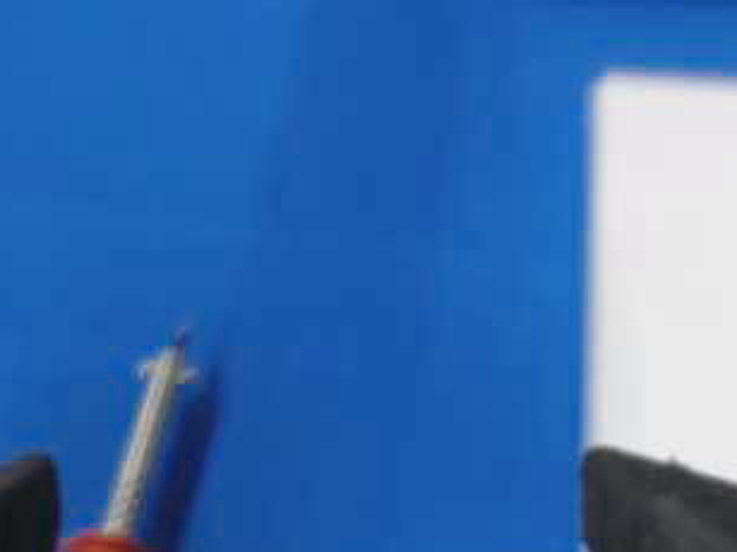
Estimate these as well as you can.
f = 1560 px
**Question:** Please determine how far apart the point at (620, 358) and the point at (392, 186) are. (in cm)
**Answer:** 8.9 cm

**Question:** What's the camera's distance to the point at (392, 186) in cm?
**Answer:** 43.7 cm

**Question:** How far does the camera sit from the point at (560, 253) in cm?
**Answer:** 41.3 cm

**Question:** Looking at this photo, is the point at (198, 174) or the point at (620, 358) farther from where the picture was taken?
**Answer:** the point at (198, 174)

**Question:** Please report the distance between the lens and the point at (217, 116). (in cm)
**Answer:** 46.5 cm

